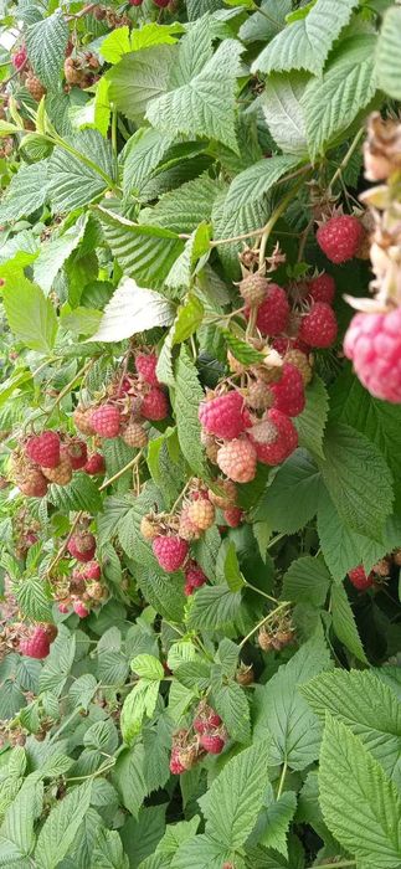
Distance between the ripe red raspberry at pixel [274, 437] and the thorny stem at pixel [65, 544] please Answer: 284 millimetres.
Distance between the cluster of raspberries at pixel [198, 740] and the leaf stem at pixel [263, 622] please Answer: 80 millimetres.
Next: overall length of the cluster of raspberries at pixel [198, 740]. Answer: 42 millimetres.
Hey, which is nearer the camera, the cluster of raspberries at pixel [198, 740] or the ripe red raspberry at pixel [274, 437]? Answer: The ripe red raspberry.
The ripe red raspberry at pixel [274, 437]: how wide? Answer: 21 millimetres.
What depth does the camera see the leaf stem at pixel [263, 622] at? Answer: 685 millimetres.
